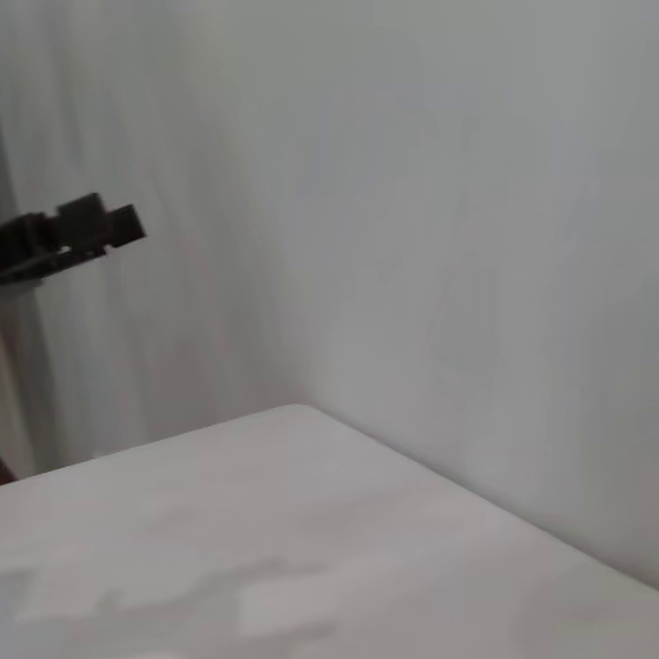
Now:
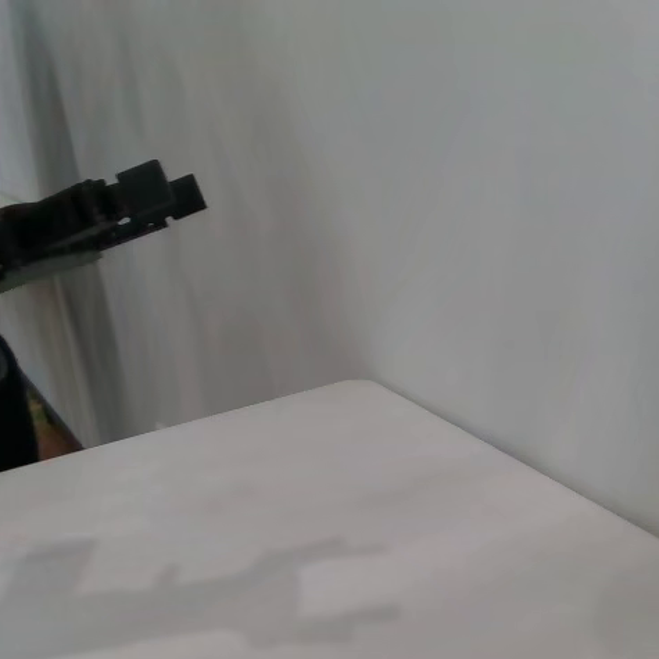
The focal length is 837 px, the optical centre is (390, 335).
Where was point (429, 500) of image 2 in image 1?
[363, 519]
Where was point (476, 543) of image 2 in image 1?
[407, 559]
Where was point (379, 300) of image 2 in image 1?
[315, 327]
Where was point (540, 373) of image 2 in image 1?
[466, 396]
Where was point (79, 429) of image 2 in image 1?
[13, 460]
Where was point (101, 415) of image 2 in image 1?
[37, 445]
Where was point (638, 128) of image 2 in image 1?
[547, 168]
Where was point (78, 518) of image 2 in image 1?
[15, 548]
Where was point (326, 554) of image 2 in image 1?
[263, 575]
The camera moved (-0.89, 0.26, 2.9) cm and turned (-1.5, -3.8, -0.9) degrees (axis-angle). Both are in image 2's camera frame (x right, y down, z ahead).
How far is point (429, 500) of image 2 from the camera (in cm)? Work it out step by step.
In image 1: (363, 519)
Lens distortion: small
With the camera's turn undone = (363, 519) rotated by (1.5, 3.8, 0.9) degrees = (416, 496)
Shift in x = 416 - 429 = -13 px
Pixels from centre = 416 - 390 = 26 px
Depth = (focal length * move right - pixels from centre * move ahead) / shift = (837 * (-0.89) - 26 * 2.9) / (-13) = (-744.93 - 75.4) / (-13) = -820.33 / (-13) = 63.1 cm
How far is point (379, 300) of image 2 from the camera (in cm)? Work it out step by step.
In image 1: (315, 327)
Lens distortion: small
With the camera's turn undone = (315, 327) rotated by (1.5, 3.8, 0.9) degrees = (371, 304)
Shift in x = 371 - 379 = -8 px, too small to triangulate
Depth: about 81.4 cm
